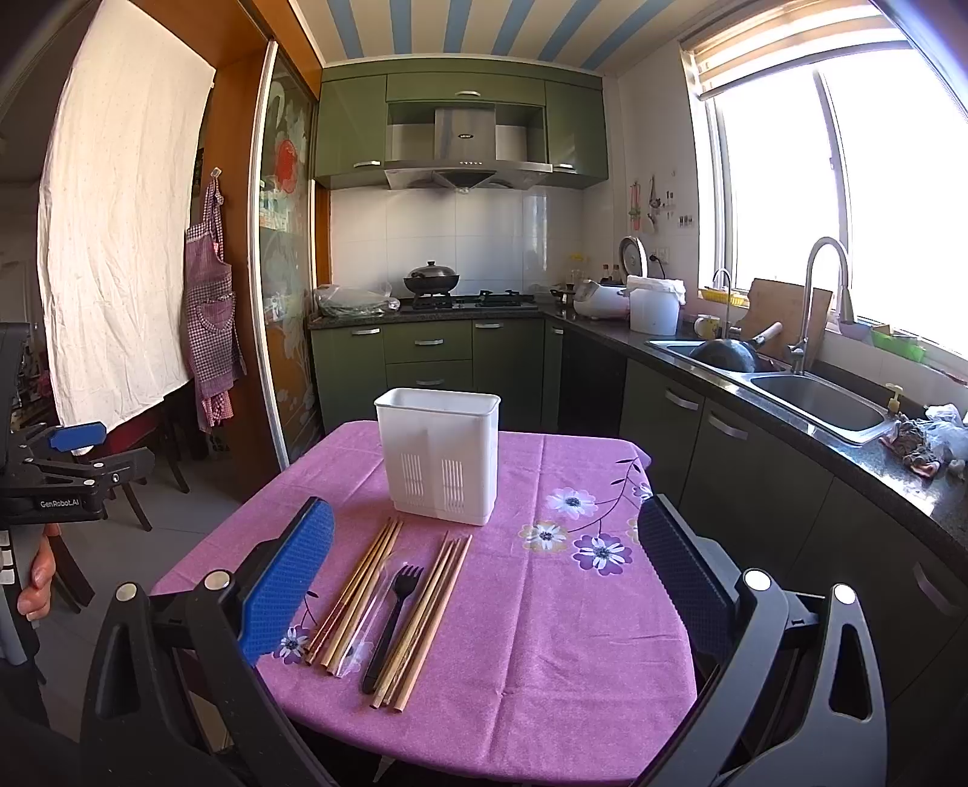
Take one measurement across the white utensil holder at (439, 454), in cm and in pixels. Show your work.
Physical size ≈ 16.6 cm
Edges: (433, 517), (437, 390)
Size in the image = √((437 − 433)² + (517 − 390)²) = 127 px
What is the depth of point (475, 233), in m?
2.306
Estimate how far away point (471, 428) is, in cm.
40.6
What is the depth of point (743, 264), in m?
1.275
